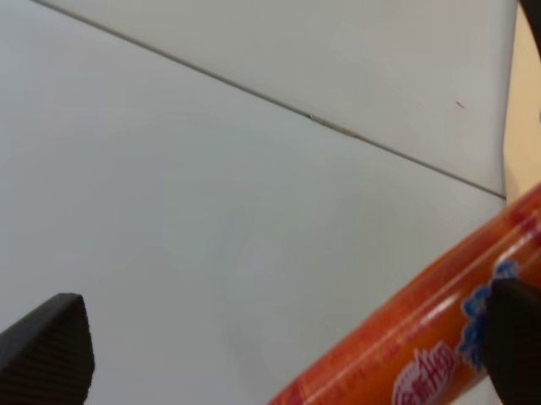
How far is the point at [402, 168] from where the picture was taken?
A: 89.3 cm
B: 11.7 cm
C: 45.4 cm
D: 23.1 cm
C
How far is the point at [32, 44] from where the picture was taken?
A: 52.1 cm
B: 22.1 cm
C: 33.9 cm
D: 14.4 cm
C
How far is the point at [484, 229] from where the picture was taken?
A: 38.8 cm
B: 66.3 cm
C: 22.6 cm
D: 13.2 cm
D
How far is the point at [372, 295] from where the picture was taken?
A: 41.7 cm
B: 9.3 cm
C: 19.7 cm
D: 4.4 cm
A
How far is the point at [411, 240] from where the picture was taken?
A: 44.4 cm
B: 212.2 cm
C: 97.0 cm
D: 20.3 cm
A
